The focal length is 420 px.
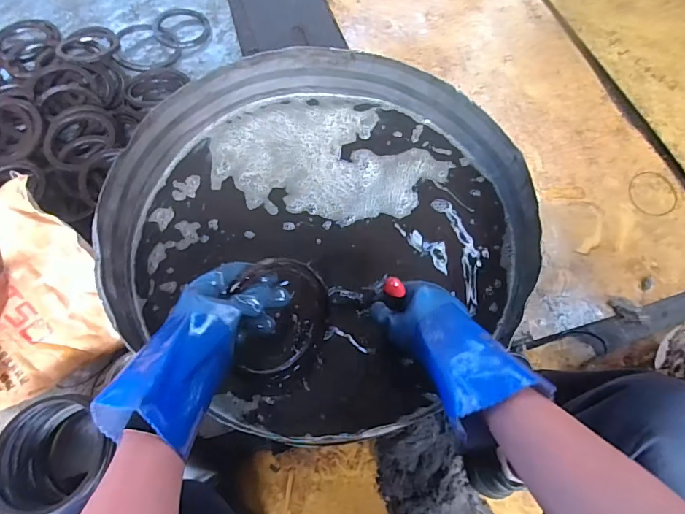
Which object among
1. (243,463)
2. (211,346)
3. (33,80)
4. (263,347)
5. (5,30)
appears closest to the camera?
(211,346)

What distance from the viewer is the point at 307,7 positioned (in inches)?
45.92

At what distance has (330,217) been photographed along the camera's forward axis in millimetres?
622

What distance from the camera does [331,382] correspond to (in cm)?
53.5

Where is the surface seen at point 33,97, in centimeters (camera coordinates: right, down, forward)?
(-64.2, -33.0, 85.3)

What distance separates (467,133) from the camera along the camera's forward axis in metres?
0.665

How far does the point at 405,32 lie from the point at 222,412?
1.097 m

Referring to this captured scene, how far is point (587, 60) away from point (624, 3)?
273 mm

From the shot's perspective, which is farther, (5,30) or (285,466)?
(5,30)

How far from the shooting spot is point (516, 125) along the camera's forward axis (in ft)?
3.456

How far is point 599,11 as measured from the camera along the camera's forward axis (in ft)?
4.047

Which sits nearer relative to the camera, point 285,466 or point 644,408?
point 644,408

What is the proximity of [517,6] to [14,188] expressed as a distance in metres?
1.322

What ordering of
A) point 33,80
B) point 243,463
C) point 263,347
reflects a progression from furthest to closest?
1. point 33,80
2. point 243,463
3. point 263,347

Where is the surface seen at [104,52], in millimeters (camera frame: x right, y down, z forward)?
(-563, -481, 977)

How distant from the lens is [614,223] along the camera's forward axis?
0.983 m

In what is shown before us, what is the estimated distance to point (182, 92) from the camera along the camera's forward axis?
1.923 ft

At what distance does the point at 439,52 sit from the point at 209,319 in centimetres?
103.3

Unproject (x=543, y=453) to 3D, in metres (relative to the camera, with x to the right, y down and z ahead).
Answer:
(0.158, 0.155, 0.335)

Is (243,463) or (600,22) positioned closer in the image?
(243,463)

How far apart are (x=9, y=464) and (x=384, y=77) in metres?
0.811

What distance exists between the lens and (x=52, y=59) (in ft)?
3.042

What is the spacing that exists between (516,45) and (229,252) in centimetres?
104.9
